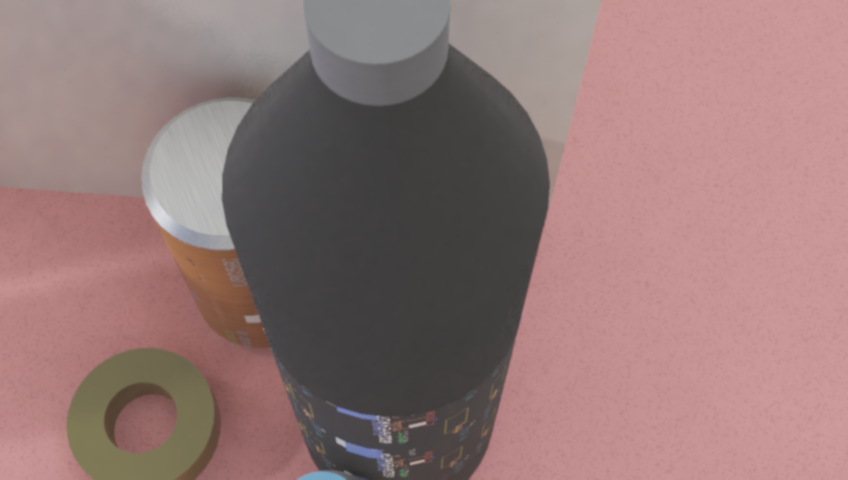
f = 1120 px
The distance from pixel column 396, row 26 to the bottle at column 388, row 237 is six centimetres.
From where the picture was taken, pixel column 234, row 35 is about forty-two centimetres away.
The segment joining pixel column 234, row 35 and pixel column 7, row 168 has a length of eighteen centimetres.
